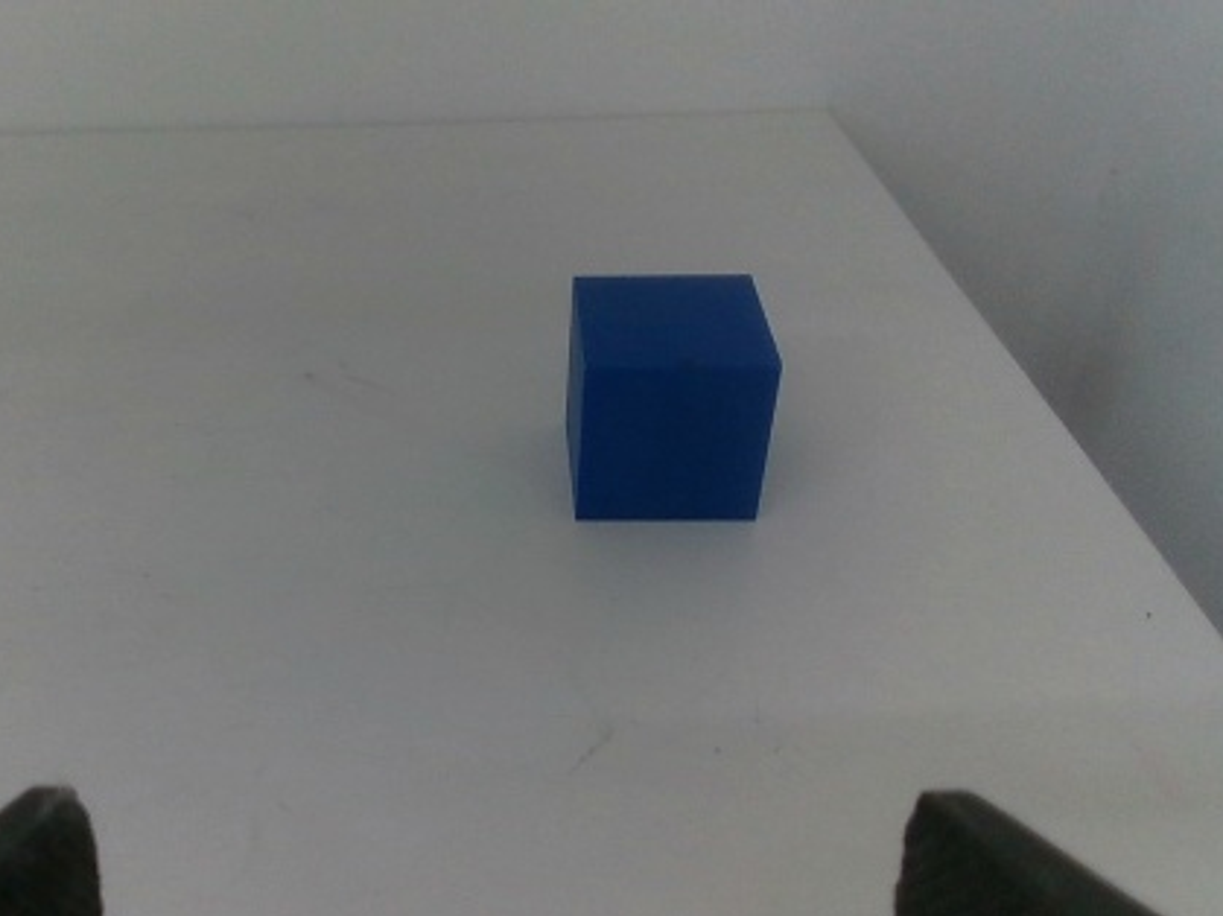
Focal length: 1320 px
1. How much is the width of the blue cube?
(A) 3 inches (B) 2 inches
(B) 2 inches
